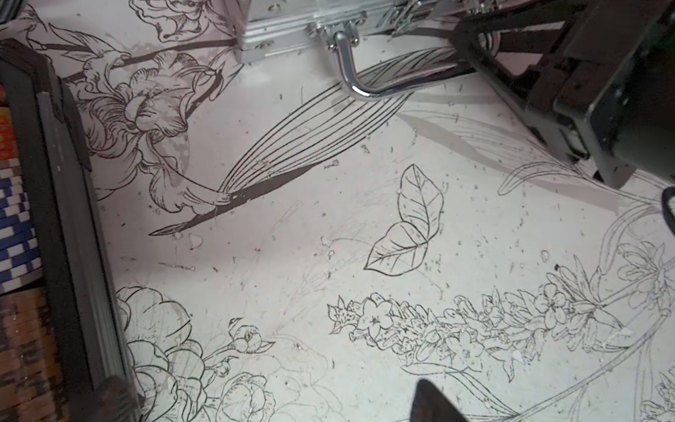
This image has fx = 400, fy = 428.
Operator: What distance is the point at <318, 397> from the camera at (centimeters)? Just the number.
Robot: 21.8
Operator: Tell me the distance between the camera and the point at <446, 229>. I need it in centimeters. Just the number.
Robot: 25.2
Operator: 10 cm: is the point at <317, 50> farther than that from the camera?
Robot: yes
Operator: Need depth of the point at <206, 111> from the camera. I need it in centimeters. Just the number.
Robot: 21.7
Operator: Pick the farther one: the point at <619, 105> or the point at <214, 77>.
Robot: point at <214, 77>
